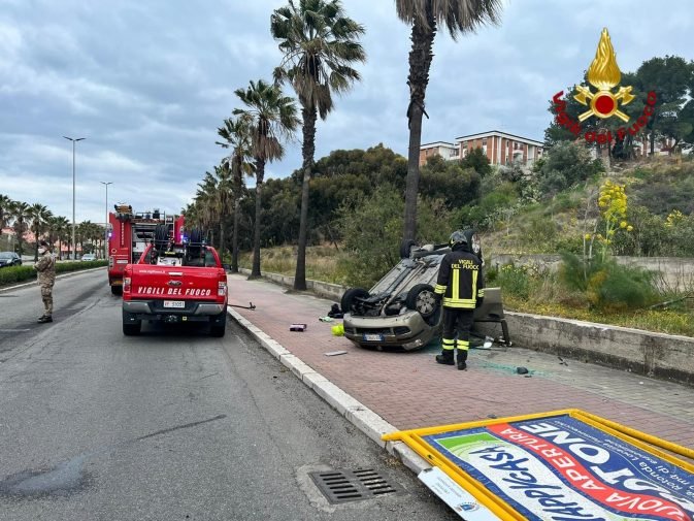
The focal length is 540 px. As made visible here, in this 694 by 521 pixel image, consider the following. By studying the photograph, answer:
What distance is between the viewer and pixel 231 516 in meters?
3.38

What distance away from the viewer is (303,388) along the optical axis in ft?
22.0

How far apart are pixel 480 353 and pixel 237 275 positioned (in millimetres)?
28489

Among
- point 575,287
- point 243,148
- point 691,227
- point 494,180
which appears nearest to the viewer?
point 575,287

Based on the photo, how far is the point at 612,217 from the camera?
959 cm

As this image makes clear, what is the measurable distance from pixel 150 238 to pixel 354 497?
18362 millimetres

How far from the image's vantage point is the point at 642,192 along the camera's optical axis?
88.8 feet

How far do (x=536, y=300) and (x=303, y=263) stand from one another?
1219 centimetres

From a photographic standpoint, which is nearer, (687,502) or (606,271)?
(687,502)

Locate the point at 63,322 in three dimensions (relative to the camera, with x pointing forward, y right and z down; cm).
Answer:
(1262, -665, 145)

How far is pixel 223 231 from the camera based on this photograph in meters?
50.8

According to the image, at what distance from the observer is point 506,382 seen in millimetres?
6582

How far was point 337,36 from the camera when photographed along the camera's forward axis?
822 inches

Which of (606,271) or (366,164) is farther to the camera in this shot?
(366,164)

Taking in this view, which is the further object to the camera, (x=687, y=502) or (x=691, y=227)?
(x=691, y=227)

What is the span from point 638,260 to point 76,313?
45.1 feet

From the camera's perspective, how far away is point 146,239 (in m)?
20.2

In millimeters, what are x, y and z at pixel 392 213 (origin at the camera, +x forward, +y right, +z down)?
(14930, 1258, -1316)

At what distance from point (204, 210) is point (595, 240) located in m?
50.5

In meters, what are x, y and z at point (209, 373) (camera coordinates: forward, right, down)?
(7.51, -1.91, 1.58)

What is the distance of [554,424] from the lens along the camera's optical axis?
4684 millimetres

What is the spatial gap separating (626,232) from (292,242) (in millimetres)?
46058

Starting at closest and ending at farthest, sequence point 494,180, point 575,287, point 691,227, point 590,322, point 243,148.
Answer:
point 590,322 → point 575,287 → point 691,227 → point 243,148 → point 494,180
